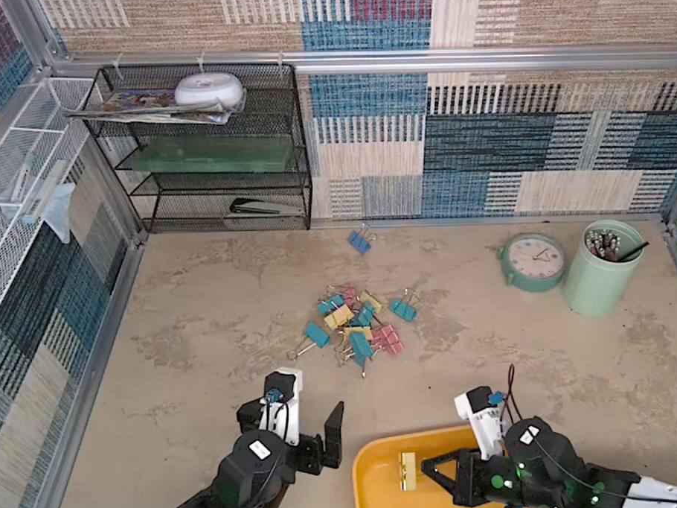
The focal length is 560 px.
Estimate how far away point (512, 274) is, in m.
1.10
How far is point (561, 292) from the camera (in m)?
1.10
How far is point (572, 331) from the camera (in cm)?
106.1
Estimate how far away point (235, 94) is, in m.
0.90
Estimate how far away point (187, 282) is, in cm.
114.4
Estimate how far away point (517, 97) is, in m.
1.05
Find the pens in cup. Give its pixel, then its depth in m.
(608, 246), 0.951 m
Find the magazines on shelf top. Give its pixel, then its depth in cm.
(152, 104), 93.3 cm
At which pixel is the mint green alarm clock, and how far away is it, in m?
(528, 262), 1.125 m
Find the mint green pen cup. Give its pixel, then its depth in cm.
(597, 279), 99.0 cm
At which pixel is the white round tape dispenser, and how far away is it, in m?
(201, 91), 0.913 m
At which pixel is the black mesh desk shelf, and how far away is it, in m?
(217, 147), 1.091 m
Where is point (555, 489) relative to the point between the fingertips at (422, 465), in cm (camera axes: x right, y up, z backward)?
13.7, 2.7, 16.2
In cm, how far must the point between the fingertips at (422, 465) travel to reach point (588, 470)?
22.9
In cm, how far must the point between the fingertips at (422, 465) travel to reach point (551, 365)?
33.8
